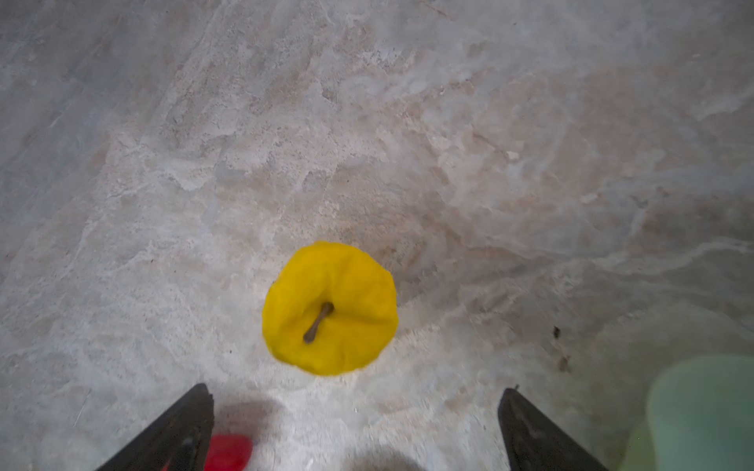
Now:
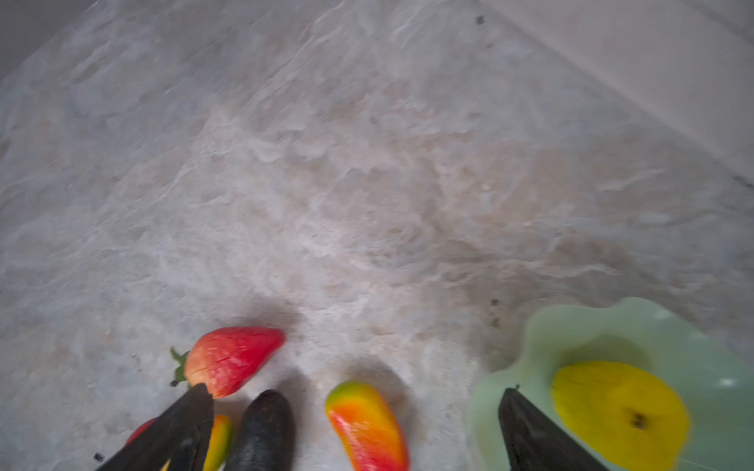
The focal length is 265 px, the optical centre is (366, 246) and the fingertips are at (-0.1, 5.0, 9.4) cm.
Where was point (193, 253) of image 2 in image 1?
[118, 339]
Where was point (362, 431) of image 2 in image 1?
out of view
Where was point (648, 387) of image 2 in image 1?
out of view
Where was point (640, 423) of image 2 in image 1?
out of view
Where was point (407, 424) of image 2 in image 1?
out of view
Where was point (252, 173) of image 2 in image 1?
[176, 210]
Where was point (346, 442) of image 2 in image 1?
out of view
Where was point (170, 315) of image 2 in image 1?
[102, 431]
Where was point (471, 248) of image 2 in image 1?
[506, 255]
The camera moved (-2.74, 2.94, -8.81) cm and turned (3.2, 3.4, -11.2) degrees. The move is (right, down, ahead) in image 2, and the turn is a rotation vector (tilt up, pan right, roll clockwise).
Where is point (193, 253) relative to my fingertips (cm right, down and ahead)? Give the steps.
In image 1: (118, 339)
Lens distortion: small
Corrected for the turn = (118, 339) rotated by (-3.2, -3.4, 11.2) degrees = (66, 306)
Shift in x = 66 − 193 = -127 px
Pixels from centre = 66 − 366 = -300 px
Depth = (focal length × move right − pixels from centre × move ahead) ÷ shift = (265 × (-2.74) − (-300) × (-8.81)) ÷ (-127) = (-726.1 − 2643) ÷ (-127) = -3369.1 ÷ (-127) = 26.5 cm
Right of the camera = (x − centre x) × depth ÷ focal length = (193 − 366) × 26.5 ÷ 265 = -17.3 cm
Down from the camera = (y − centre y) × depth ÷ focal length = (253 − 246) × 26.5 ÷ 265 = 0.7 cm
Offset = (right, down, depth) − fingertips = (-17.3, 0.7, 26.5) − (-0.1, 5.0, 9.4) = (-17.2, -4.3, 17.1) cm
If I closed now, would that point be between the fingertips? no
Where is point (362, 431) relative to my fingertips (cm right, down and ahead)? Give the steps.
In image 1: out of view, so can't triangulate
Depth by eye ≈ 20.4 cm
Right of the camera ≈ -0.3 cm
Down from the camera ≈ 13.3 cm
Offset = (right, down, depth) − fingertips = (-0.3, 13.3, 20.4) − (-0.1, 5.0, 9.4) = (-0.2, 8.3, 11.0) cm
If I closed now, would that point be between the fingertips? no
